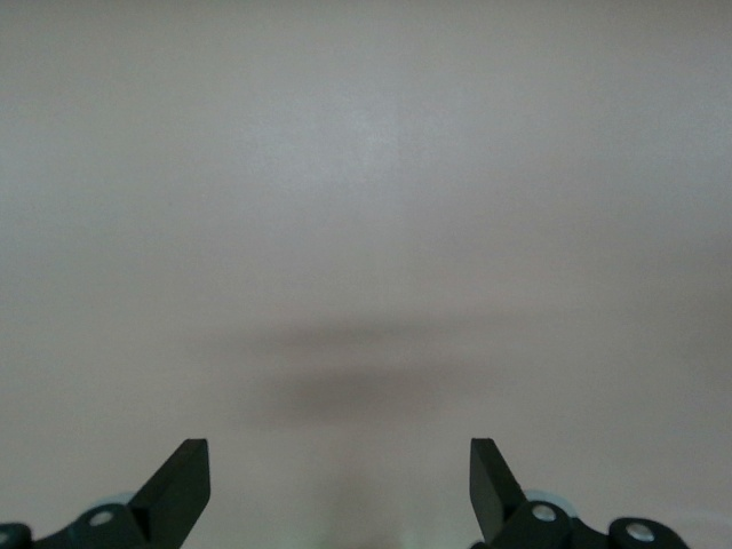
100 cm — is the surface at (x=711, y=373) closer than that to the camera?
Yep.
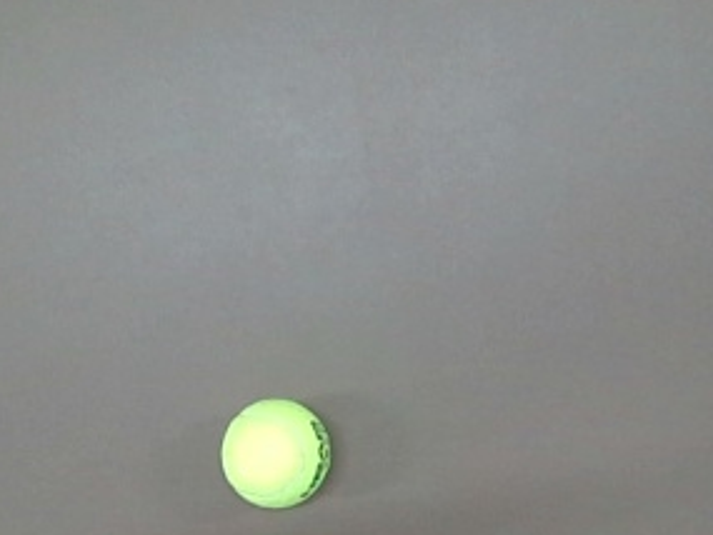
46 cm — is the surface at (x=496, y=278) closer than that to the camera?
Nope.
